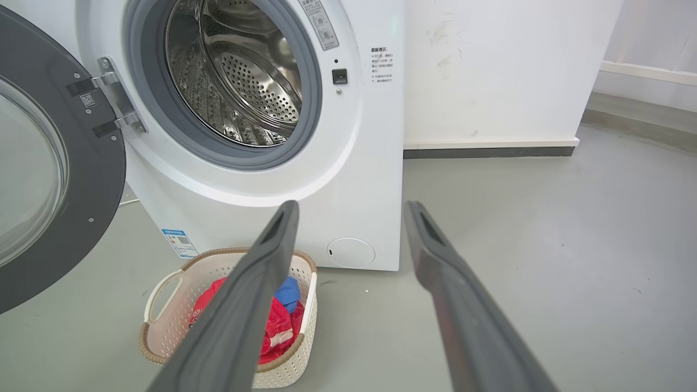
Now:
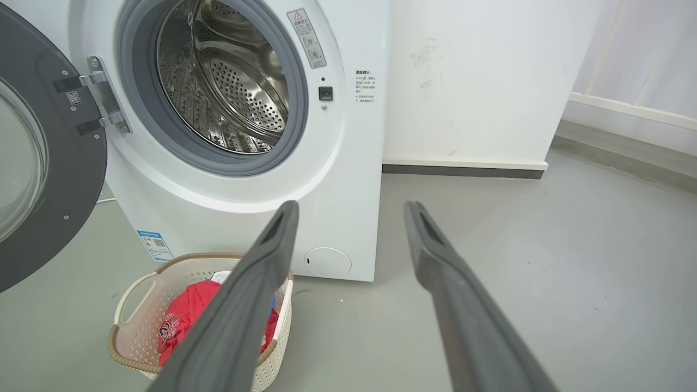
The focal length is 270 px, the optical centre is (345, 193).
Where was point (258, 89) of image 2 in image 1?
[270, 81]
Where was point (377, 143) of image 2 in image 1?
[397, 126]
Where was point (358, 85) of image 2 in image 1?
[374, 64]
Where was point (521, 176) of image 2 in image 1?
[550, 153]
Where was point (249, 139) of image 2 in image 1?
[264, 132]
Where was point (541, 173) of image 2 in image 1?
[572, 149]
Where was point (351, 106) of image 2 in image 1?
[367, 88]
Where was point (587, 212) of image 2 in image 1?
[624, 189]
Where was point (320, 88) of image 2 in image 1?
[333, 71]
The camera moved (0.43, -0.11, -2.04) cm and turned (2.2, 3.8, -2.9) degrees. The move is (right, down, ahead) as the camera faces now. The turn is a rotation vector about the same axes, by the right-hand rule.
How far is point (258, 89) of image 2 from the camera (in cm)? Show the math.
Match in image 1: (270, 81)
Lens distortion: small
Without the rotation = (270, 81) rotated by (-2.2, -3.8, 2.9) degrees = (257, 87)
Disparity in y = 87 - 89 = -2 px, too small to triangulate
Depth ≈ 82.4 cm
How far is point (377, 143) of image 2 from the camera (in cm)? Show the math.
Match in image 1: (397, 126)
Lens distortion: small
Without the rotation = (397, 126) rotated by (-2.2, -3.8, 2.9) degrees = (381, 140)
Disparity in x = 381 - 377 = 4 px, too small to triangulate
Depth ≈ 45.6 cm
